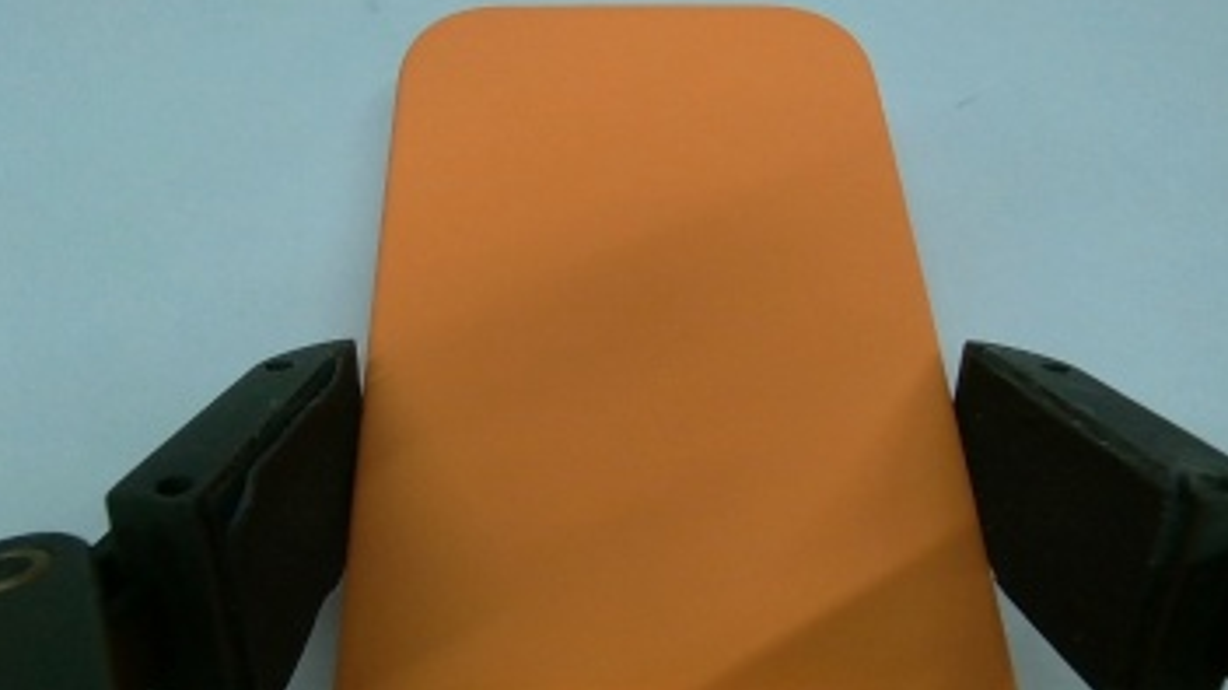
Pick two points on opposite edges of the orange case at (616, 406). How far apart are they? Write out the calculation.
Physical span ≈ 6.8 cm
Opposite edges: (365, 406), (949, 406)
Span in pixels = 949 - 365 = 584 px
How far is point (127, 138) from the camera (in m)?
0.13
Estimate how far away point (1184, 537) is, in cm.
6.4
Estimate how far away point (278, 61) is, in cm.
13.6
